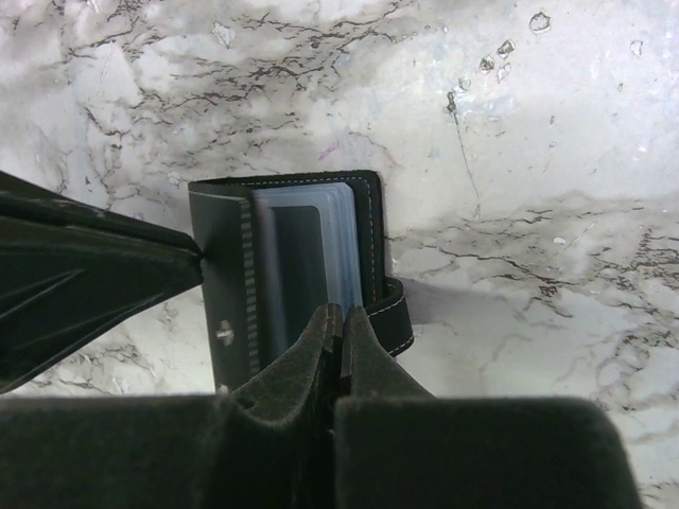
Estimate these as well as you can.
Q: How far do you reckon the surface at [46, 143] is from the surface at [582, 267]? A rough figure will do.
A: Straight line: 27 centimetres.
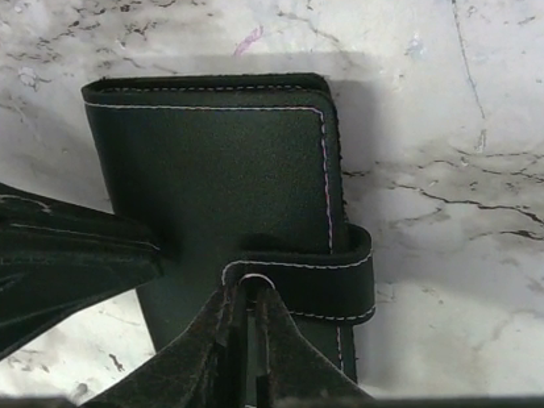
Q: How far do you reckon the surface at [112, 45] is from the surface at [370, 17]? A rough figure will do.
A: Straight line: 8 centimetres.
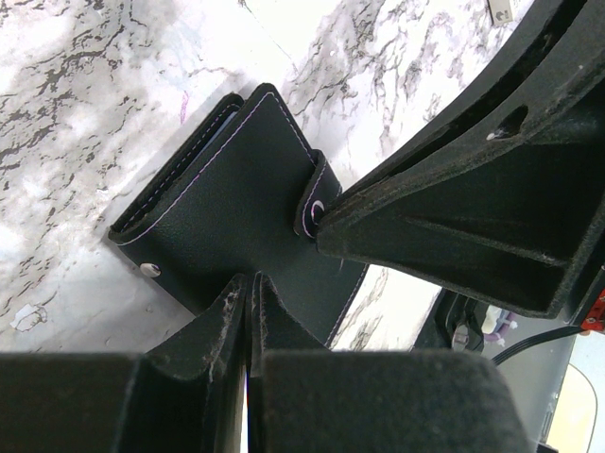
Q: How far do you reckon the surface at [102, 199] is from the surface at [43, 236]? A rough figure will do.
A: Straight line: 2 centimetres.
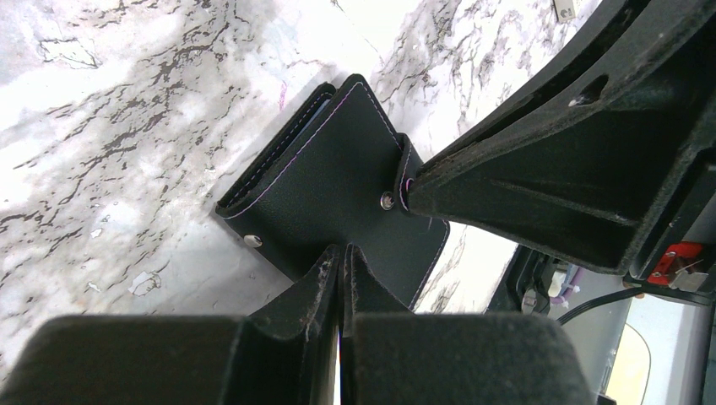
Q: How far do you reckon the surface at [485, 121] is from the surface at [38, 104]? A rough figure will do.
A: Straight line: 14 centimetres.
